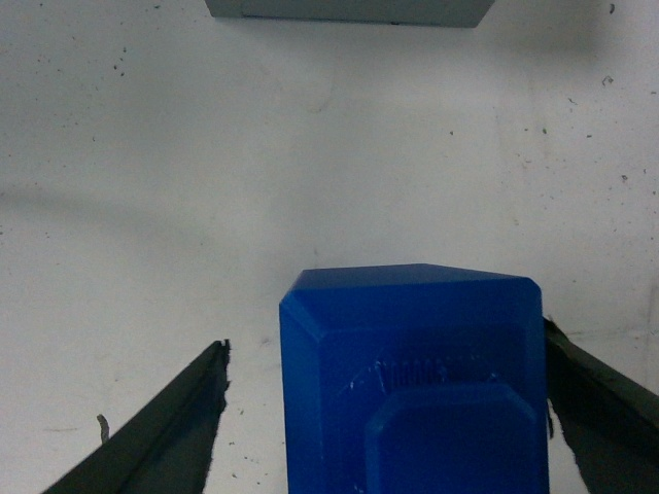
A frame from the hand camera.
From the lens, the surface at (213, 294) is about 14.3 cm away.
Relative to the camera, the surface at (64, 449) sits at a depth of 13.9 cm.
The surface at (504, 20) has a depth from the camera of 14.9 cm.
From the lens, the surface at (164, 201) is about 14.1 cm away.
